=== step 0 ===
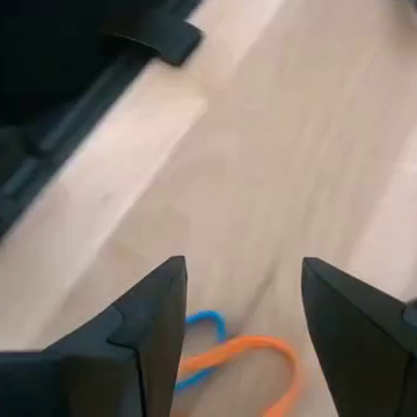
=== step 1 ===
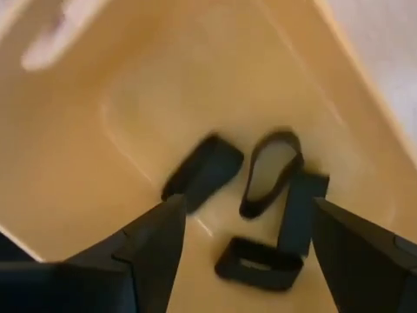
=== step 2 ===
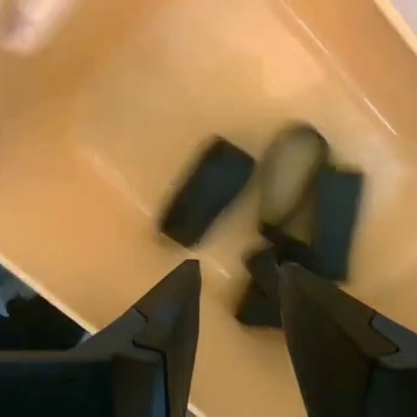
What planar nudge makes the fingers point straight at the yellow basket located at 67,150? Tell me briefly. Adjust 0.077 meters to the left and 0.020 meters up.
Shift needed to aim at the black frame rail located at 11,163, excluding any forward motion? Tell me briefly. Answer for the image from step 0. Approximately 0.103 meters to the left and 0.015 meters up.
